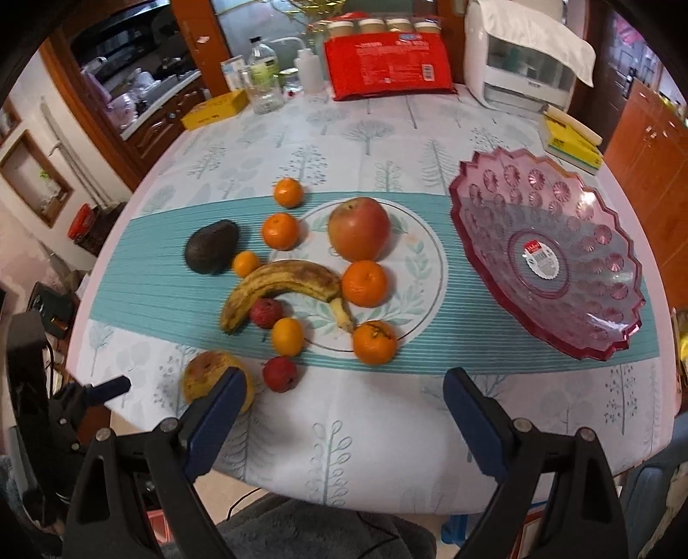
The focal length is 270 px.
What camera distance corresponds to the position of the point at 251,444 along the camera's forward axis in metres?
0.221

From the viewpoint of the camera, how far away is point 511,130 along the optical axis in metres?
0.383

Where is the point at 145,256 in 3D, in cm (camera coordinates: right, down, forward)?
(-34.3, -6.8, 35.4)

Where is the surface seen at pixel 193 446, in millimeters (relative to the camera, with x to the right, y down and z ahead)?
(-49, 49, 65)

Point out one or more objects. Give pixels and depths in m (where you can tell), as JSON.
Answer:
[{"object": "spotted yellow pear", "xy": [206, 376], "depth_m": 0.197}, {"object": "teal runner", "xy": [150, 280], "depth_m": 0.329}, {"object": "white appliance", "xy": [520, 64]}, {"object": "dark avocado", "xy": [211, 245], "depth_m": 0.277}, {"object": "red package", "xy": [387, 64]}, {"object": "yellow box", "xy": [214, 109], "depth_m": 0.513}]

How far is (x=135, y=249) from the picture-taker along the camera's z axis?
370 millimetres

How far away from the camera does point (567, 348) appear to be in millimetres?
151

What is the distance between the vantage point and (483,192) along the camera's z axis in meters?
0.264

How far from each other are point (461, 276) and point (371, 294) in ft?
0.353

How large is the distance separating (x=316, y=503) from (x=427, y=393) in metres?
0.152

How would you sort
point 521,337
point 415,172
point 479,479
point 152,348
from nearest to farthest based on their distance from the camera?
point 479,479 → point 521,337 → point 152,348 → point 415,172

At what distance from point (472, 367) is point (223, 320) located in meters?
0.257

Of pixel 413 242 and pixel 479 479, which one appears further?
pixel 413 242

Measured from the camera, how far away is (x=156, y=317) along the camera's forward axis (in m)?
0.299

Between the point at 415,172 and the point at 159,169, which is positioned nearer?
the point at 415,172

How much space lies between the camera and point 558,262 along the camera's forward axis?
0.827ft

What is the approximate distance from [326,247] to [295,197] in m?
0.083

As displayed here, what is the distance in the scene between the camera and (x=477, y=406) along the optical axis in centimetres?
8.2
